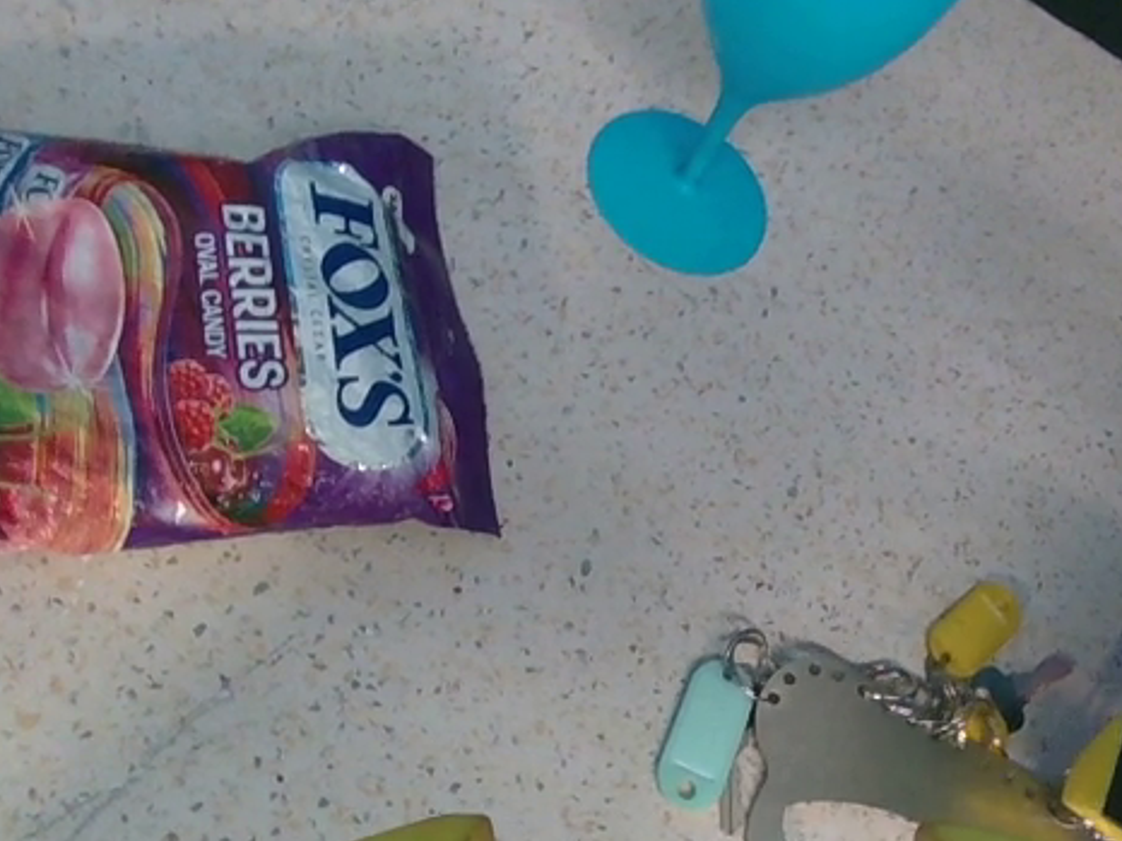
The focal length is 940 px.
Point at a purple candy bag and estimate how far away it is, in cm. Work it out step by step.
Pixel: (179, 348)
Endpoints: (209, 160), (209, 536)
Apparent size = 536 - 160 = 376 px
Real size ~ 10.4 cm
Distance from the camera = focal length * real size / apparent size = 940 * 10.4 / 376 = 26.0 cm
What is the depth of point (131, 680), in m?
0.241
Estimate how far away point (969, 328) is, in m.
0.406
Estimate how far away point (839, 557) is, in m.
0.340
